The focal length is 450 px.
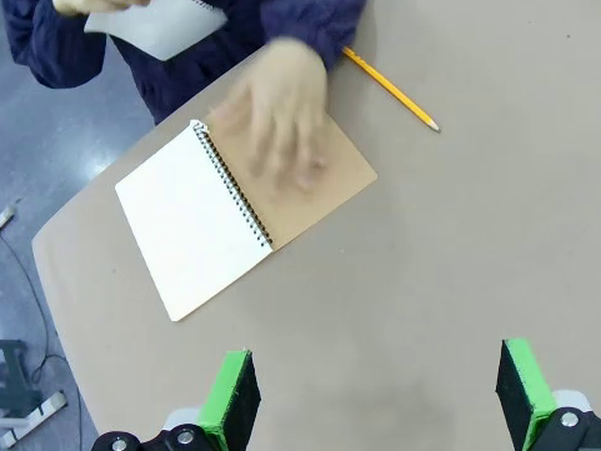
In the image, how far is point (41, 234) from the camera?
1.982 feet

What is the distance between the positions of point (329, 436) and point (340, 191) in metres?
0.25

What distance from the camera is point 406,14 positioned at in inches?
20.51

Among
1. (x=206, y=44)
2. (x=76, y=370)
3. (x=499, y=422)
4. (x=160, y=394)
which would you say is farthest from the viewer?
(x=206, y=44)

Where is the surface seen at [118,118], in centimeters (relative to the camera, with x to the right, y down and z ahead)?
(-79.9, -45.8, 182.4)

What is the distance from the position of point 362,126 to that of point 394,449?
13.45 inches

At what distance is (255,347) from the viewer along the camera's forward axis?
18.11 inches

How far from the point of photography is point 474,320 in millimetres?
402

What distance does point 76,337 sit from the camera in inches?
21.05

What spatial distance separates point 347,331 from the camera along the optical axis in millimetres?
436

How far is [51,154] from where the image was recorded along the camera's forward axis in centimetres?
190.1

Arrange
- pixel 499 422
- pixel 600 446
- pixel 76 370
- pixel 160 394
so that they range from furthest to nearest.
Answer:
pixel 76 370 > pixel 160 394 > pixel 499 422 > pixel 600 446

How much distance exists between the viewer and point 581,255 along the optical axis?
384mm

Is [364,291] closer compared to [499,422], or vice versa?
[499,422]

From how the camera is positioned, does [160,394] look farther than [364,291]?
Yes

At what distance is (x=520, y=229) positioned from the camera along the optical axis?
0.41 meters

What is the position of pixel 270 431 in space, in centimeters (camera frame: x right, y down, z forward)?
(-3.3, 21.1, 43.1)

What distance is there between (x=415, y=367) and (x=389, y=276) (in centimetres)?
9.4

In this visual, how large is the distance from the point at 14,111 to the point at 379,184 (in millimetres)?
2453

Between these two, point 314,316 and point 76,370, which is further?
point 76,370

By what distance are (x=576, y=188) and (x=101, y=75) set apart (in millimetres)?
2114

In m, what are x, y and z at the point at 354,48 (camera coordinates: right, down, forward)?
(0.065, -0.220, 0.529)

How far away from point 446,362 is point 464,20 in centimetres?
40.2
